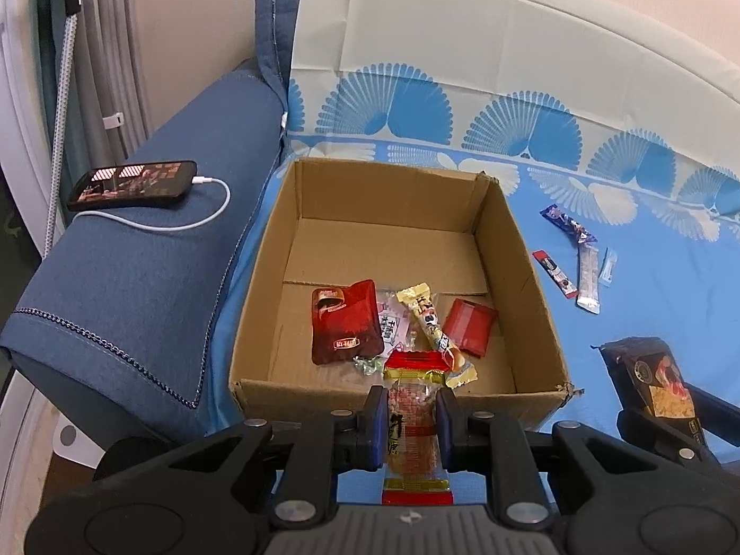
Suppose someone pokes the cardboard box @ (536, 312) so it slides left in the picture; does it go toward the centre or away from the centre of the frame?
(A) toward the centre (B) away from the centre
A
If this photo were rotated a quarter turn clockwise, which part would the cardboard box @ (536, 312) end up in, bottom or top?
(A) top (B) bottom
B
